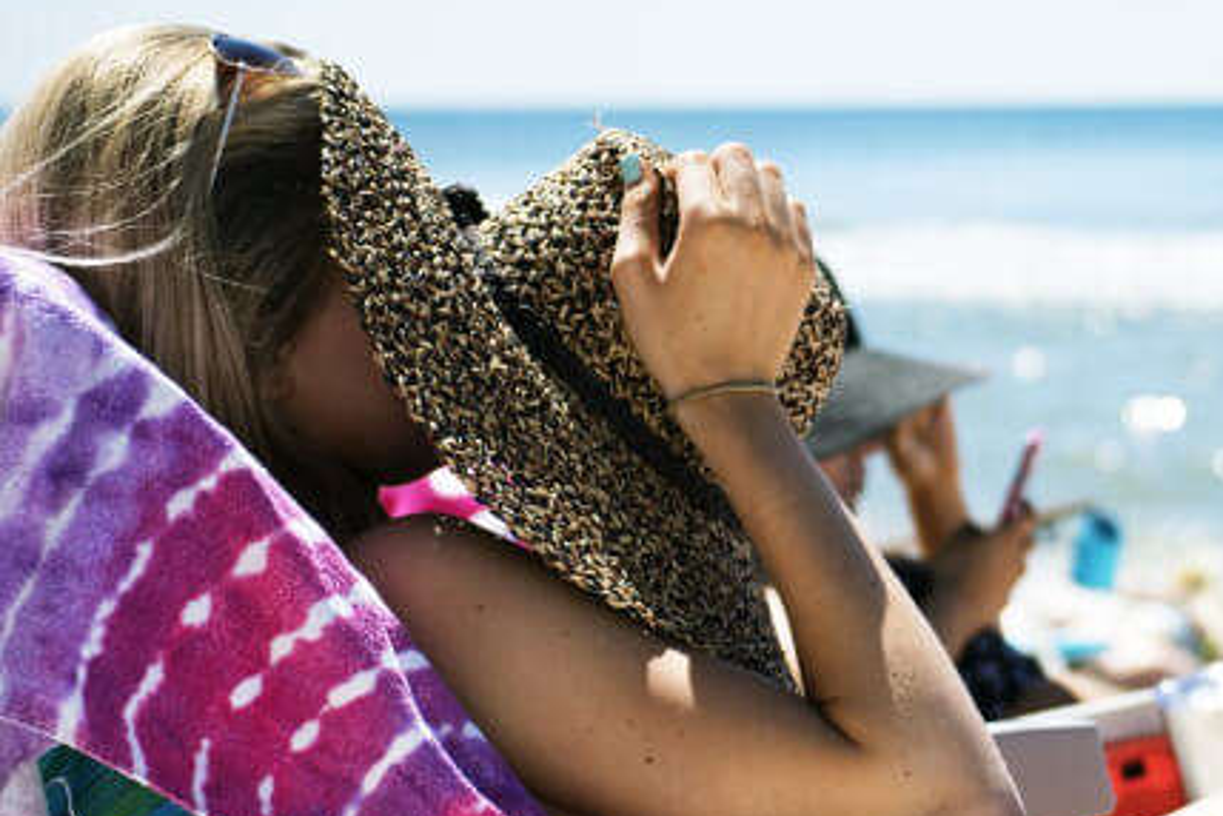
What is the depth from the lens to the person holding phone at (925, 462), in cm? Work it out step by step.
Edge pixels: (846, 340), (1077, 698)
Physical size across the view ≈ 29.9 cm
Size in the image = √((1077 − 846)² + (698 − 340)²) = 426 px
Focal length ≈ 5380 px
Depth = focal length × physical size ÷ size in the image = 5380 × 29.9 ÷ 426 = 377.6 cm
